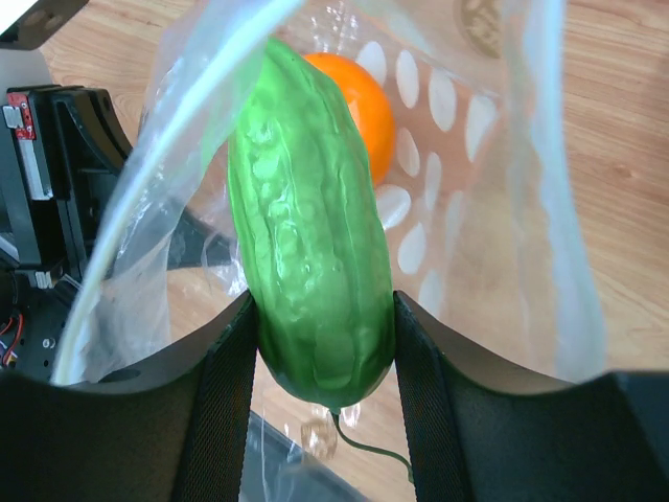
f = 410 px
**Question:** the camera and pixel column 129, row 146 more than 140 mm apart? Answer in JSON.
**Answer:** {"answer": true}

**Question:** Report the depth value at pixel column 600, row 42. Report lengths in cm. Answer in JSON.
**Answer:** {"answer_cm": 25.3}

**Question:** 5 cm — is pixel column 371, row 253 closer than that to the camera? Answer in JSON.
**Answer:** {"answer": false}

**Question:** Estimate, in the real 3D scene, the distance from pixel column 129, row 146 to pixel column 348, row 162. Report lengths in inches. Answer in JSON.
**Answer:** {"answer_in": 6.8}

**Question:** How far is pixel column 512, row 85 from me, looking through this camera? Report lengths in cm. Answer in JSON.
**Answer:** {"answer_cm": 26.8}

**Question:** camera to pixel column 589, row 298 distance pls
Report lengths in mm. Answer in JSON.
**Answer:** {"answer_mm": 238}

